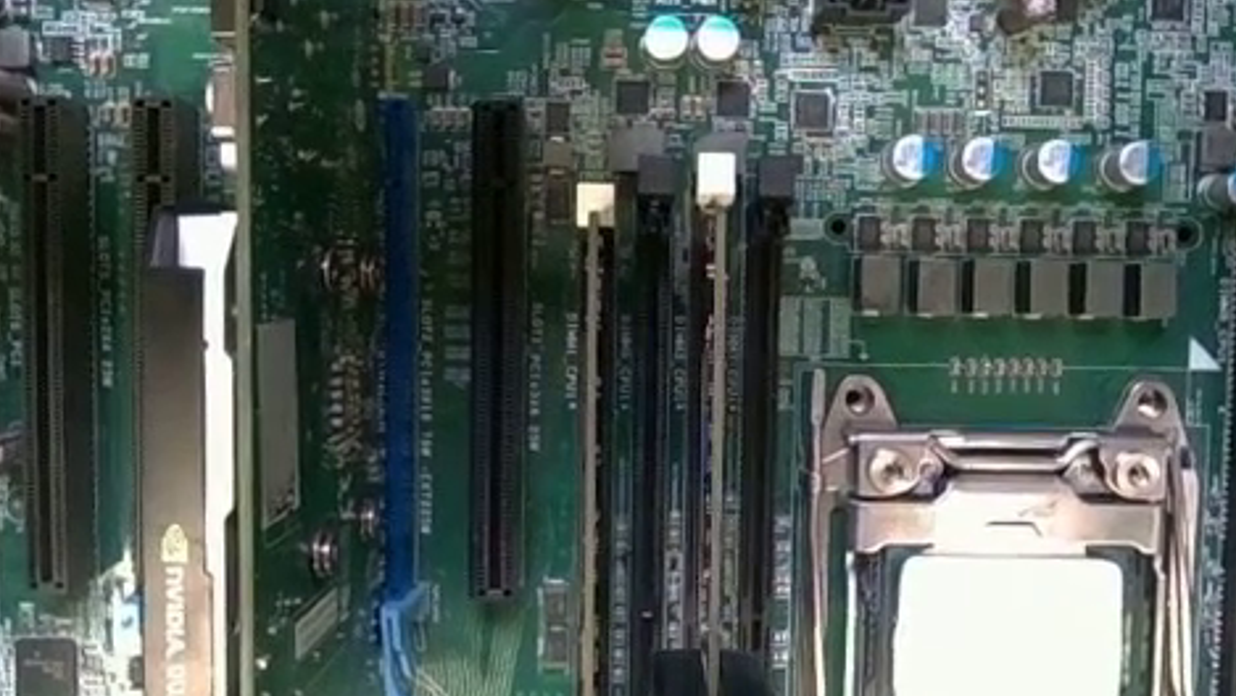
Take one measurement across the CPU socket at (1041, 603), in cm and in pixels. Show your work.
Real span ≈ 6.6 cm
Endpoints: (846, 602), (1194, 605)
Span in pixels = sqrt((1194 - 846)^2 + (605 - 602)^2) = 348 px
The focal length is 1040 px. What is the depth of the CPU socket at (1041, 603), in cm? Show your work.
Distance = focal length * real span / span in pixels = 1040 * 6.6 / 348 = 19.7 cm
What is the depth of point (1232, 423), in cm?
19.6
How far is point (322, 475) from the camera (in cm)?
15.2
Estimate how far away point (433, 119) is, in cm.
19.3
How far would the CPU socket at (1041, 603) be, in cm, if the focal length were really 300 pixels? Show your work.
Distance = focal length * real span / span in pixels = 300 * 6.6 / 348 = 5.7 cm
